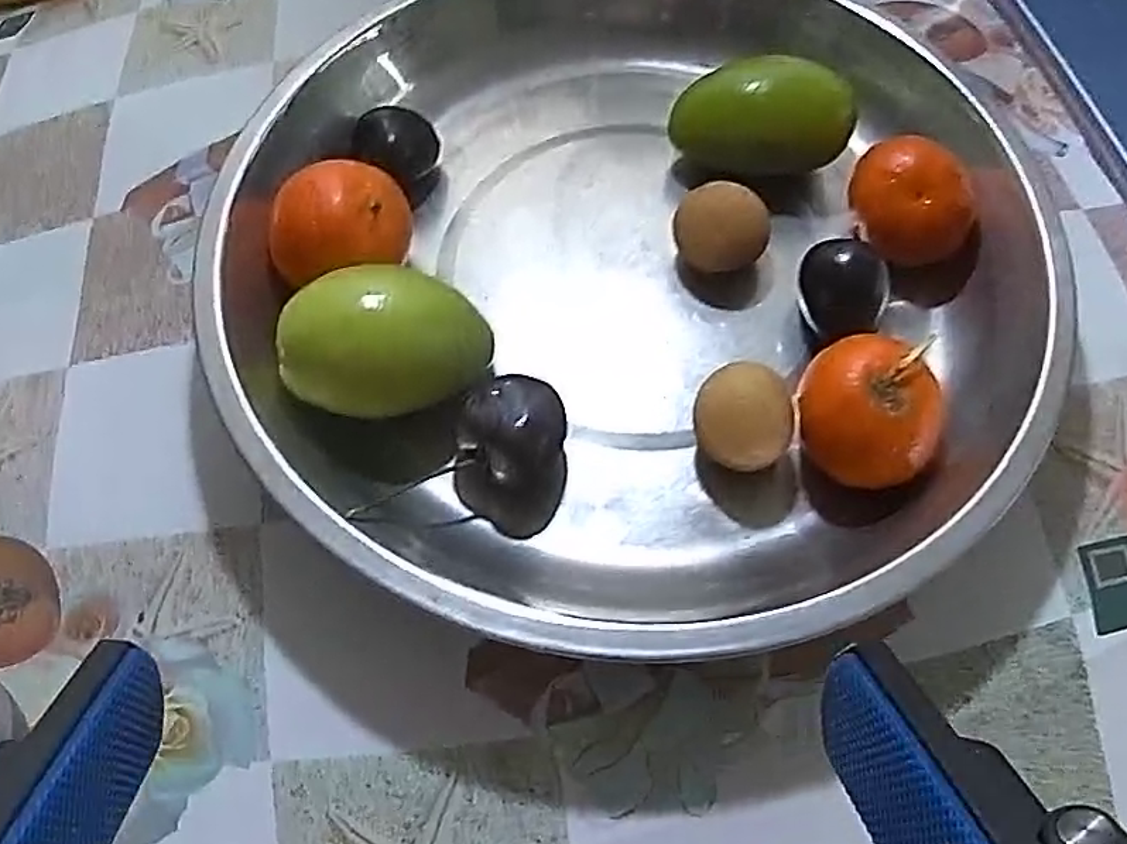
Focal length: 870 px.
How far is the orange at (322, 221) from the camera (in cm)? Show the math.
Real span ~ 3.9 cm
Opposite edges: (267, 235), (406, 200)
Span in pixels = sqrt((406 - 267)**2 + (235 - 200)**2) = 143 px
Distance = focal length * real span / span in pixels = 870 * 3.9 / 143 = 23.7 cm
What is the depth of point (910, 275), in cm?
22.5
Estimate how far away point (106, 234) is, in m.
0.274
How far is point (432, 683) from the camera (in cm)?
19.3
